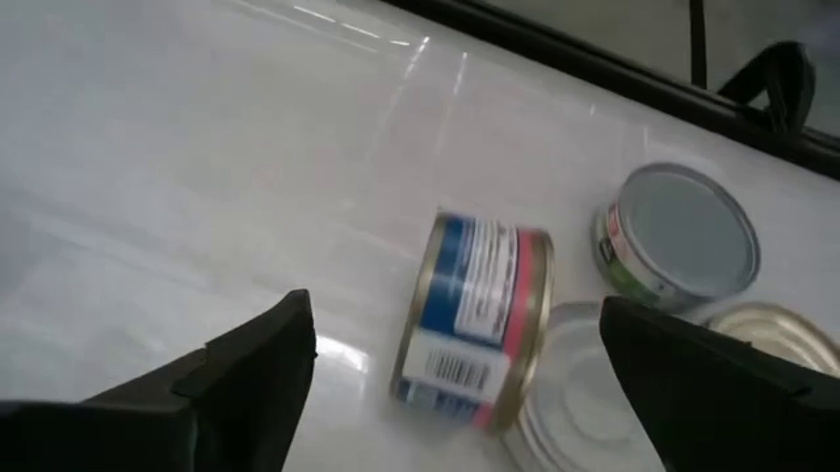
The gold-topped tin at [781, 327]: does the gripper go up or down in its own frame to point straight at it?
Move the gripper down.

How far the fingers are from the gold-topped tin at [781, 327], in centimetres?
I'd put it at 21.7 centimetres.

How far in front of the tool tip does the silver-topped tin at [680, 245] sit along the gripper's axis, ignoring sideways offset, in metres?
0.109 metres more.

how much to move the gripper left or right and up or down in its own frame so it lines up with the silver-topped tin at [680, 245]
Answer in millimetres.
Go 122 millimetres right and 25 millimetres down.

